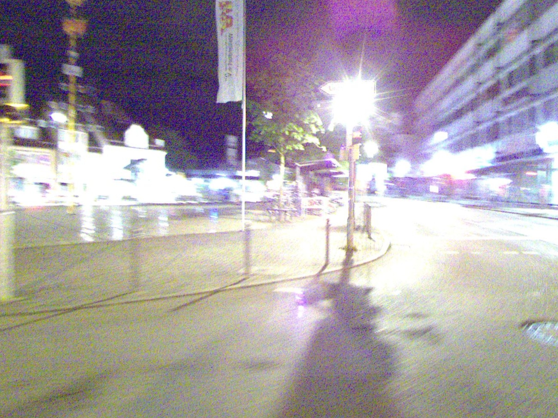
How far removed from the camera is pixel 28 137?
182ft

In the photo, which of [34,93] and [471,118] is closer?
[471,118]

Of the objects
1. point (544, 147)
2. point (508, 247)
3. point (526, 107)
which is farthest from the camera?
point (526, 107)

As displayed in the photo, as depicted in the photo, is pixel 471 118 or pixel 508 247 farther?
pixel 471 118

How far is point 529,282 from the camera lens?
267 inches

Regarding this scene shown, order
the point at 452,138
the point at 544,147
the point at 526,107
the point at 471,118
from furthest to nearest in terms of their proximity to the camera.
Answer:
the point at 452,138, the point at 471,118, the point at 526,107, the point at 544,147

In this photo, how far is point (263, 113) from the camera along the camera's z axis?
57.4ft

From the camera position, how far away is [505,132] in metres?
33.4

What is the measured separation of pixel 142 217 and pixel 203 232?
598 centimetres

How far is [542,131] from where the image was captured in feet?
90.1

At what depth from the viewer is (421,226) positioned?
50.2 ft

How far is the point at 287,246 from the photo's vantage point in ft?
34.1

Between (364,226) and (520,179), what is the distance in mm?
26900

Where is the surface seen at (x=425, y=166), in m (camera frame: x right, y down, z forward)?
(21.34, -5.90, 63.89)

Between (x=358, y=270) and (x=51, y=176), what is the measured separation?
5774cm

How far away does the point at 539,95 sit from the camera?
28.5 m

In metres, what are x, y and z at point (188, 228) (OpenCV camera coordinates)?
(-2.63, 0.54, 13.75)

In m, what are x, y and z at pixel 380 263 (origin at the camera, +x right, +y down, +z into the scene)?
(2.02, 1.03, 8.79)

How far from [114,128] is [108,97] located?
7.61 metres

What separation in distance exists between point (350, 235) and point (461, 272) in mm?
3914

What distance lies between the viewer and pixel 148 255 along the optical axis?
936 cm

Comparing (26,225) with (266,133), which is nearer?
(26,225)

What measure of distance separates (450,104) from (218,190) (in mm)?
29018
